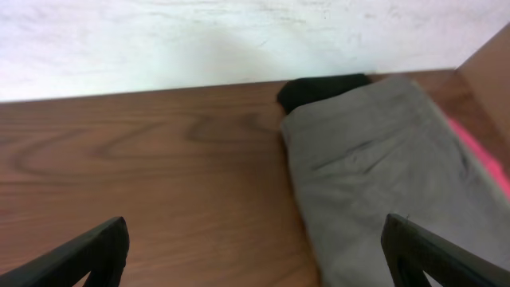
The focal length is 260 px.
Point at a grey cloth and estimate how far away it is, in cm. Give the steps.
Position in the image: (381, 162)
Edges: (304, 218), (480, 164)
Size in pixels = √((480 − 304)² + (218 − 164)²) = 184 px
Real size ≈ 25.6 cm
Distance = focal length × real size ÷ size in pixels = 260 × 25.6 ÷ 184 = 36.2 cm
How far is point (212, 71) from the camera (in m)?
0.407
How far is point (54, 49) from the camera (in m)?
0.316
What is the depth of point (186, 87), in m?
0.435
